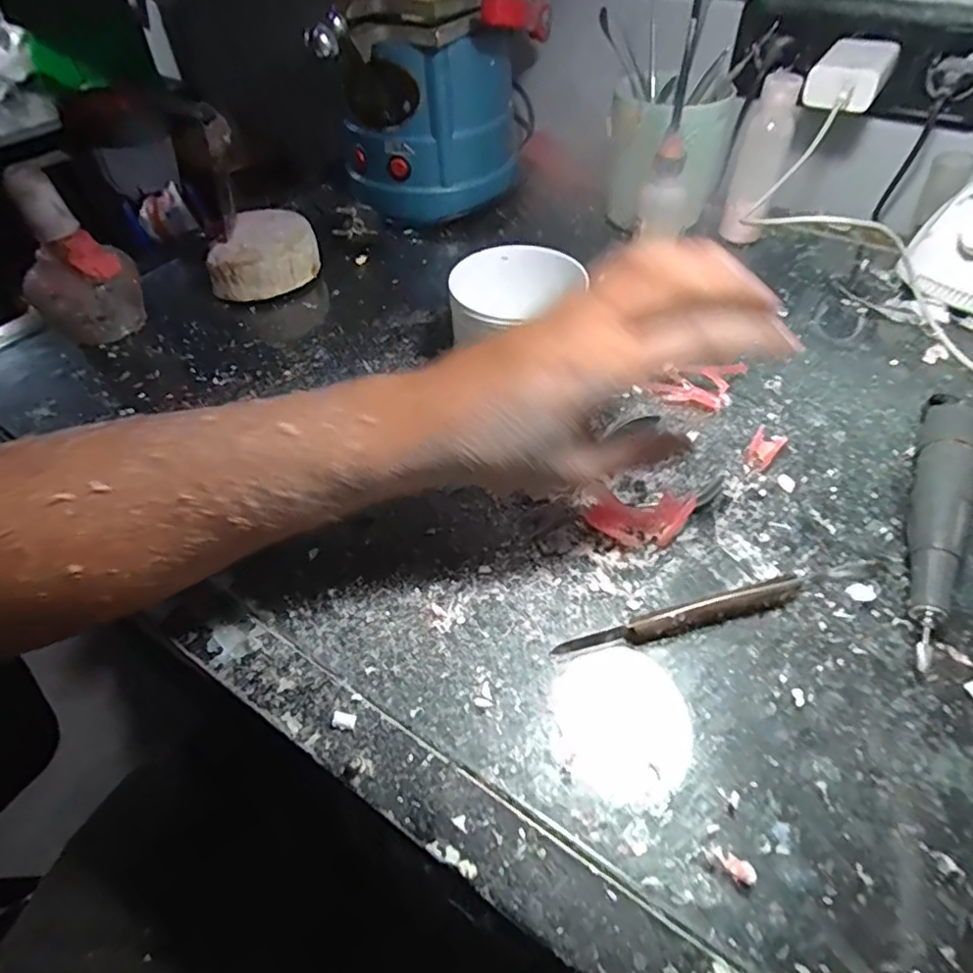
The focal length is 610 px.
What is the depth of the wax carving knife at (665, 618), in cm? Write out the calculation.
Edges: (552, 656), (802, 586)
Actual span parallel to the image plane: about 12.6 cm
Span in the image = sqrt((802 - 552)^2 + (656 - 586)^2) = 260 px
Distance = focal length * actual span / span in the image = 610 * 12.6 / 260 = 29.6 cm
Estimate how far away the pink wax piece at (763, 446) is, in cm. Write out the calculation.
Edges: (778, 435), (755, 472)
Actual span parallel to the image plane: about 2.6 cm
Span in the image = sqrt((778 - 755)^2 + (472 - 435)^2) = 44 px
Distance = focal length * actual span / span in the image = 610 * 2.6 / 44 = 36.0 cm
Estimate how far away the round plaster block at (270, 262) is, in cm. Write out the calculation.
Edges: (206, 258), (320, 257)
Actual span parallel to the image plane: about 9.8 cm
Span in the image = sqrt((320 - 206)^2 + (258 - 257)^2) = 114 px
Distance = focal length * actual span / span in the image = 610 * 9.8 / 114 = 52.4 cm
